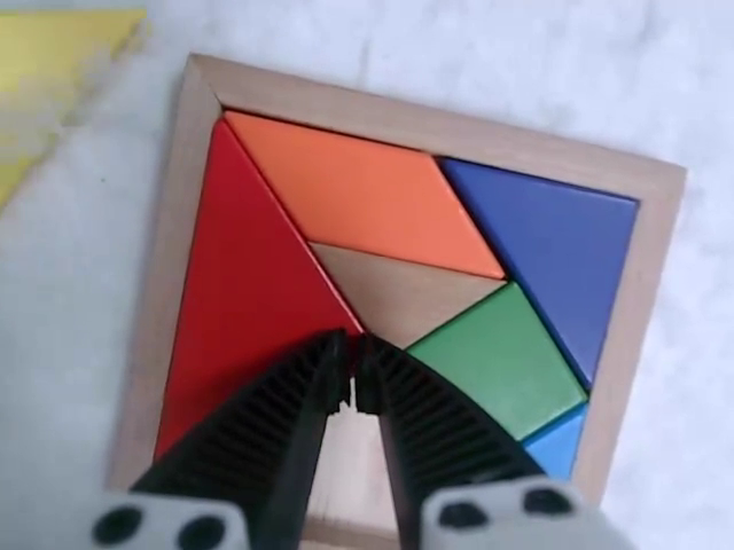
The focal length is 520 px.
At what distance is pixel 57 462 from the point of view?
138mm

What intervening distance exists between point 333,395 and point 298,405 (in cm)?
1.4

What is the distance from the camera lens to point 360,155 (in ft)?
0.394

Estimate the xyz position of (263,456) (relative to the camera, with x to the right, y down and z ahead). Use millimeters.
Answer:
(-16, 32, 88)

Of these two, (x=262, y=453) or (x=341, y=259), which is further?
(x=341, y=259)

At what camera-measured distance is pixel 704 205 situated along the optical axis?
0.129 metres

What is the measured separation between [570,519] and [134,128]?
4.81 inches

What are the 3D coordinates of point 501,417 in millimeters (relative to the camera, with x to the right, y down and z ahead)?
(35, 37, 128)

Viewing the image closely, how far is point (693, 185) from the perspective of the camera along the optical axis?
0.421 ft

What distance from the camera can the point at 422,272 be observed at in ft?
0.404

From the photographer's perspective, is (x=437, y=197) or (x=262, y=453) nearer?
(x=262, y=453)

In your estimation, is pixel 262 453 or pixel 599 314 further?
pixel 599 314

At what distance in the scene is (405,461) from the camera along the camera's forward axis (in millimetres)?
88

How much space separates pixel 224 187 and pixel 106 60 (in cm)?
4.3

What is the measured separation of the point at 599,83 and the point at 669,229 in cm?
3.9

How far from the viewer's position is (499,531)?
0.071 metres

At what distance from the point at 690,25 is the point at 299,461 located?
13.3cm

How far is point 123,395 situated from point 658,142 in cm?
14.9

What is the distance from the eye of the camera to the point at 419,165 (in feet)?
0.395

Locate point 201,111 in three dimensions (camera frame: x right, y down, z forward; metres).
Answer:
(-0.037, -0.036, 0.121)

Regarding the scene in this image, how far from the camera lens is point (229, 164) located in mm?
121
